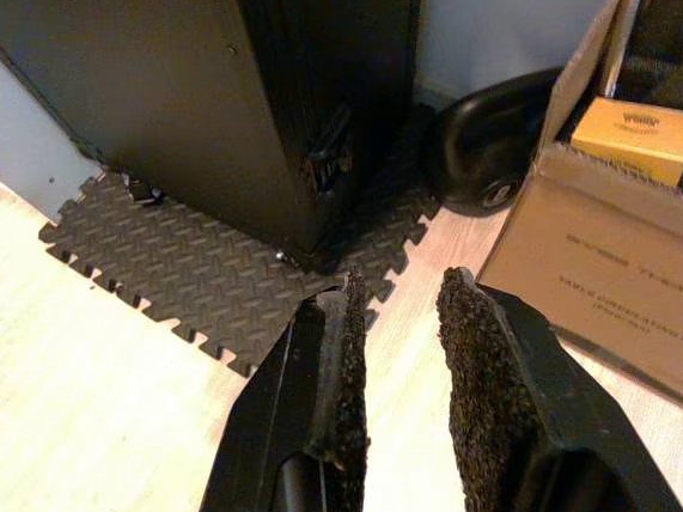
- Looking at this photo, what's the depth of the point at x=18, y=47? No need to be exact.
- 59 cm
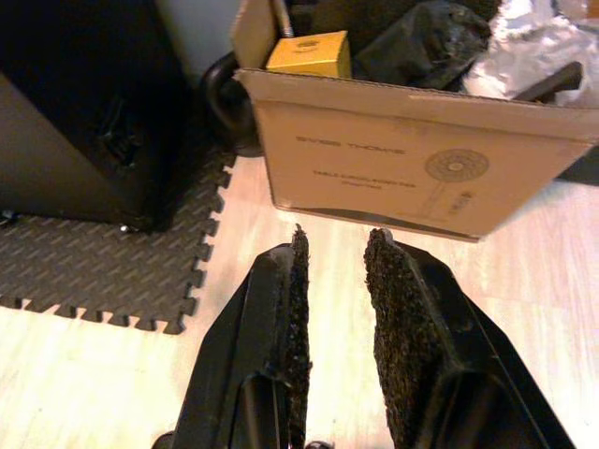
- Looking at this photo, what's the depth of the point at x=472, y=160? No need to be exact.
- 49 cm
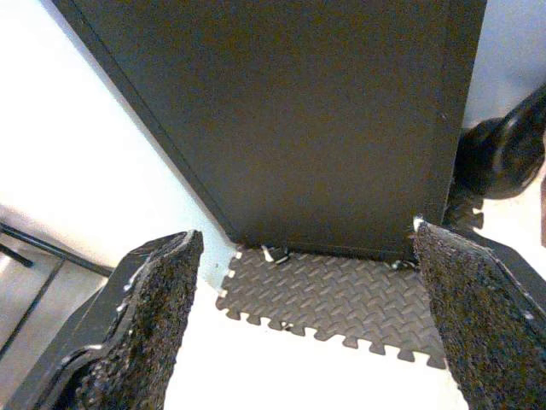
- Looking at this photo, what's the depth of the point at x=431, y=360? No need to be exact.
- 64 cm
